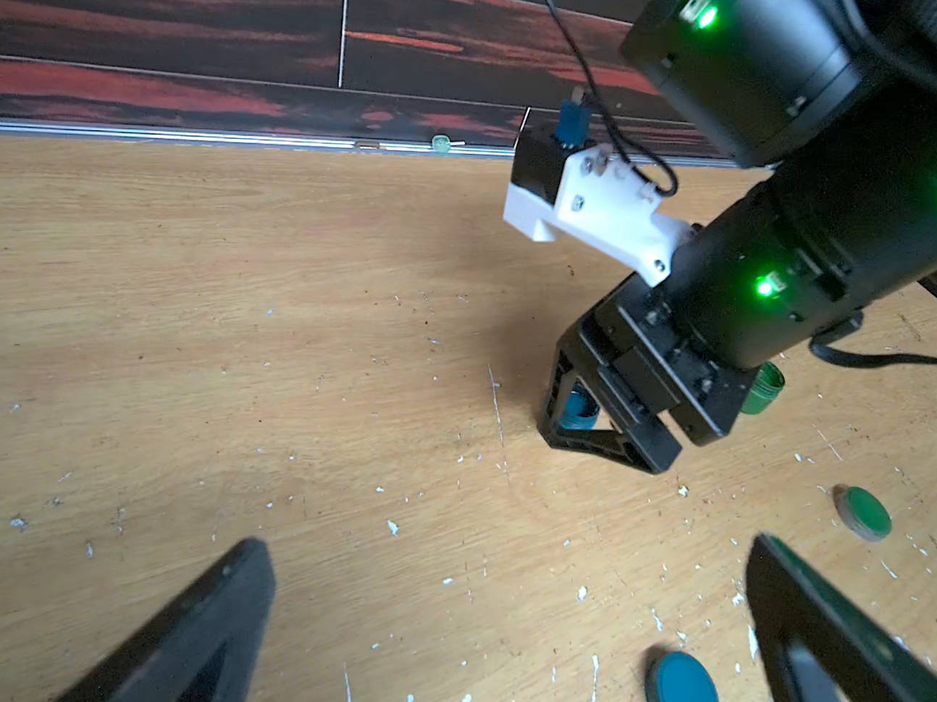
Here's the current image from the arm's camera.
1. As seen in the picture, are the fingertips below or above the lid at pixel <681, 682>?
Above
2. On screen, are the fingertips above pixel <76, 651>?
Yes
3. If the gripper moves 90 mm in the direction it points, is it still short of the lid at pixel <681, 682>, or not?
No
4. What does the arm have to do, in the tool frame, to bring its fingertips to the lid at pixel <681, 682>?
0.089 m to the right; 0.184 m down; 0.068 m forward
